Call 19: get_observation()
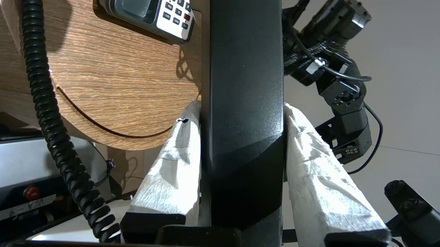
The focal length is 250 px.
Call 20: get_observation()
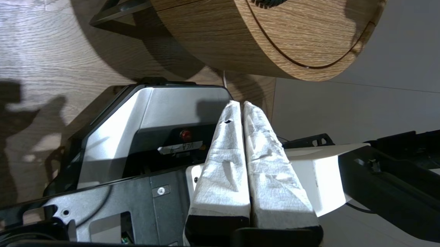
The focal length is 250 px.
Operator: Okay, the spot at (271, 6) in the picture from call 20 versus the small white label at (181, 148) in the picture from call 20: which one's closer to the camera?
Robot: The spot at (271, 6) in the picture from call 20 sits closer.
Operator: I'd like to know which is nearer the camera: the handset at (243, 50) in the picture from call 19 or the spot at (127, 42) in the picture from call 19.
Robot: It's the handset at (243, 50) in the picture from call 19.
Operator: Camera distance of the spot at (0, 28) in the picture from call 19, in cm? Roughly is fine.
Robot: Looks like 21 cm.
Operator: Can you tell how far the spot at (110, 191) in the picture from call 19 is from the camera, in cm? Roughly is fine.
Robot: That's 80 cm.
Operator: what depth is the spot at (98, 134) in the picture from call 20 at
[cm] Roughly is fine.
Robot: 54 cm, roughly.
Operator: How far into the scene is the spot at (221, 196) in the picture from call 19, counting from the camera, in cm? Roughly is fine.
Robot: 9 cm, roughly.
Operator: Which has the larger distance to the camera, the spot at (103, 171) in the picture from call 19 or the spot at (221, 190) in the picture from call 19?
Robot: That would be the spot at (103, 171) in the picture from call 19.
